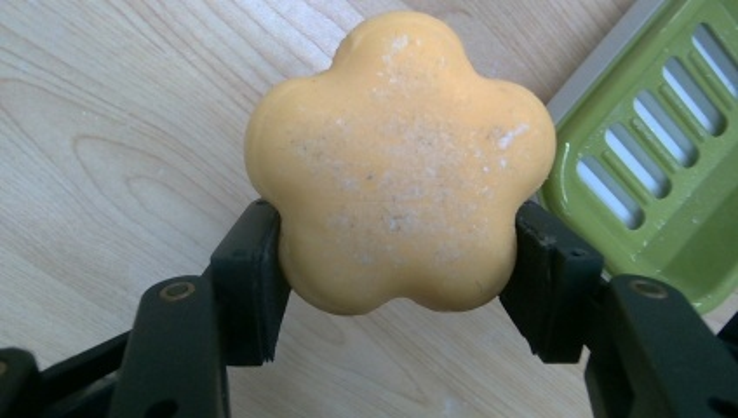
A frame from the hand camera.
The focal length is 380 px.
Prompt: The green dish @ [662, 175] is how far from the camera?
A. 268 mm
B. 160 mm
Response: B.

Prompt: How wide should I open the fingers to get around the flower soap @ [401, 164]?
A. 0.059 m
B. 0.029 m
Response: A.

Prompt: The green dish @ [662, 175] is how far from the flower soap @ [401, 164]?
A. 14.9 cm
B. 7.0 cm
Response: A.

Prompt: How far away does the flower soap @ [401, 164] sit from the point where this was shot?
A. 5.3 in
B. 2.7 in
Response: B.

